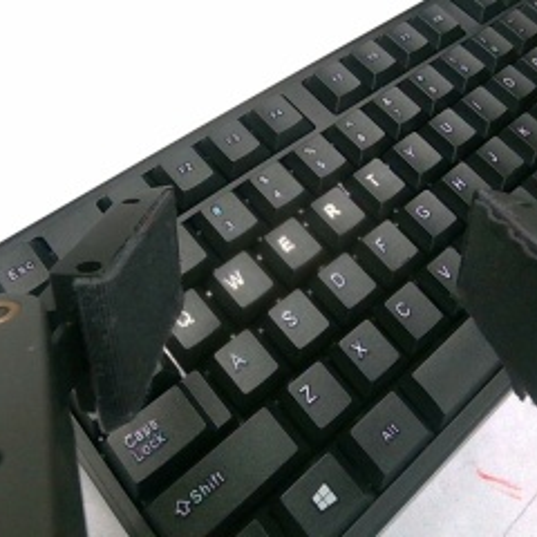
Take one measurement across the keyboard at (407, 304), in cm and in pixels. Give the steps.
Physical span: about 12.9 cm
Edge pixels: (278, 85), (477, 422)
Span in the image = sqrt((477 - 278)^2 + (422 - 85)^2) = 391 px
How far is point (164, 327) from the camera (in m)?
0.098
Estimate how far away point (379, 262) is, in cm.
14.7
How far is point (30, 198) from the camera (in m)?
0.166
